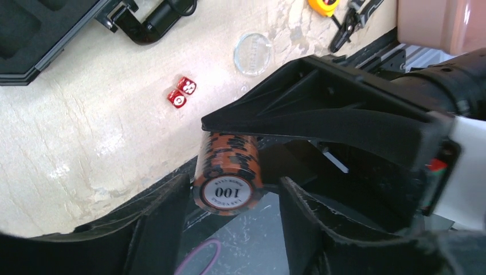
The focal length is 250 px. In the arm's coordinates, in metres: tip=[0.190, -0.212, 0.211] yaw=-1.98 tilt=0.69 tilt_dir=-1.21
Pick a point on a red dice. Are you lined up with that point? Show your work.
Red dice: at (186, 85)
Going straight down, the gripper lands at: (233, 179)
Offset right in the image ≈ 0.035 m (as if seen from straight overhead; perspective puts the point's pixel left of the landing spot)
Offset up in the image ≈ 0.025 m
Image right, in the arm's axes = (cos(yaw), sin(yaw)) = (cos(-1.98), sin(-1.98)) = (-0.398, -0.917)
Image up, in the arm's axes = (-sin(yaw), cos(yaw)) = (0.917, -0.398)
Move = offset right · image right + offset up · image up = 0.035 · (-0.398, -0.917) + 0.025 · (0.917, -0.398) = (0.009, -0.042) m
Goal = tip + move = (0.190, -0.212) + (0.009, -0.042) = (0.199, -0.254) m
Distance to move = √(0.009² + (-0.042)²) = 0.043 m
Lined up (within 0.02 m)? 0.043 ≥ 0.02, so no
